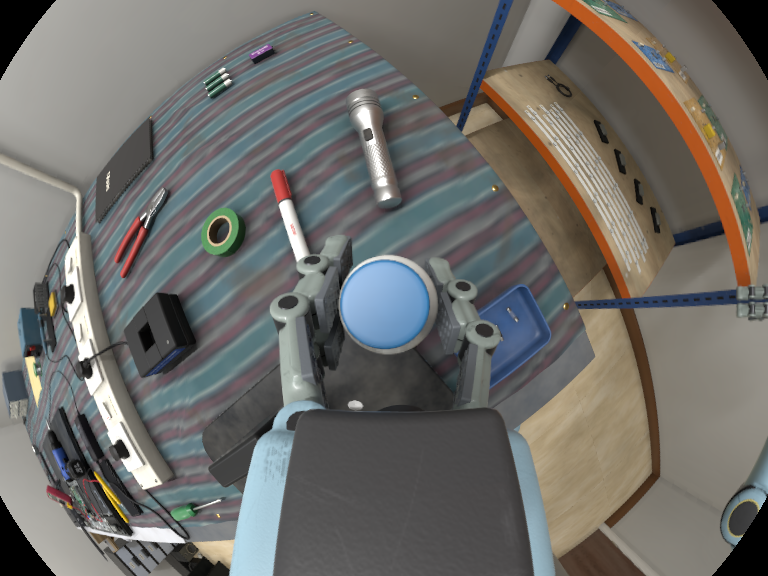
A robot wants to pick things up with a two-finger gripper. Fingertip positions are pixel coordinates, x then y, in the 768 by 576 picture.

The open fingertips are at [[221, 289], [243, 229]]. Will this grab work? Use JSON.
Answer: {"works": false, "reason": "finger_hits_object"}

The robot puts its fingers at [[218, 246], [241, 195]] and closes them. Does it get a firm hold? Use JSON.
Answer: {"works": false, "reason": "finger_hits_object"}

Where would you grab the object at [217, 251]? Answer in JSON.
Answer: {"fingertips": [[213, 262], [238, 205]]}

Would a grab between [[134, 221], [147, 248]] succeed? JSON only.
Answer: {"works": true}

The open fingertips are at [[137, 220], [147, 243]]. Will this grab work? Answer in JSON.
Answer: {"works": true}

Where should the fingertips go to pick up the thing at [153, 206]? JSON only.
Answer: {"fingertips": [[144, 207], [155, 232]]}

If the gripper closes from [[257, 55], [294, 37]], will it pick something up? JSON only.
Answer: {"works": false, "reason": "finger_hits_object"}

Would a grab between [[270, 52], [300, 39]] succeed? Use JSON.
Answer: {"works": false, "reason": "finger_hits_object"}

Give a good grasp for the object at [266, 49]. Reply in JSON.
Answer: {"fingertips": [[247, 66], [277, 46]]}

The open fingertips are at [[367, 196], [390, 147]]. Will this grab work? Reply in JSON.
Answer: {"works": false, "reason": "slips"}

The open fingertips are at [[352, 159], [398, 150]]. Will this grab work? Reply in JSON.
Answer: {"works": true}

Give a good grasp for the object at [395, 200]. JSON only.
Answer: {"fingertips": [[354, 155], [394, 148]]}

